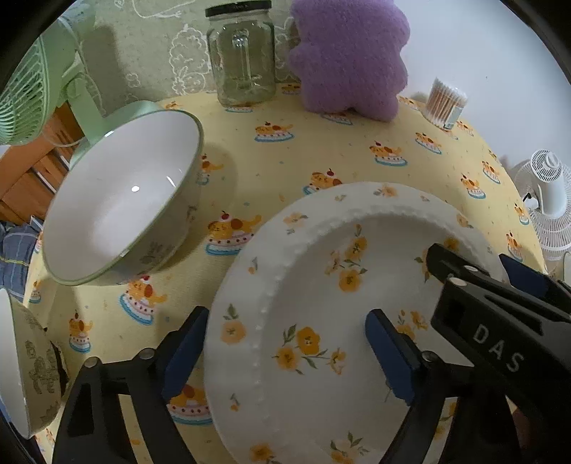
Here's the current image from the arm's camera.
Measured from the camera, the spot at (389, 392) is 10.2 cm away.
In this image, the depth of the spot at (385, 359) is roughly 8.1 cm.
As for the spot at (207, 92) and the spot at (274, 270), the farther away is the spot at (207, 92).
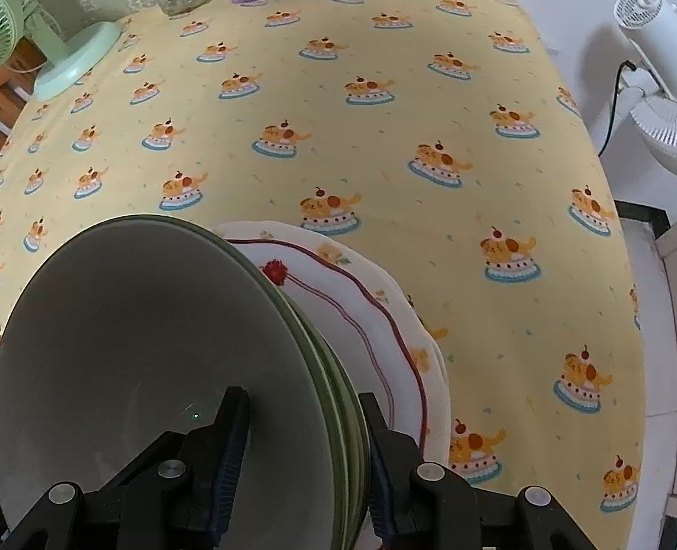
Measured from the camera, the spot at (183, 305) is 10.6 cm away.
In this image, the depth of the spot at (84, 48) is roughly 36.4 cm.
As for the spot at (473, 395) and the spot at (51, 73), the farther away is the spot at (51, 73).
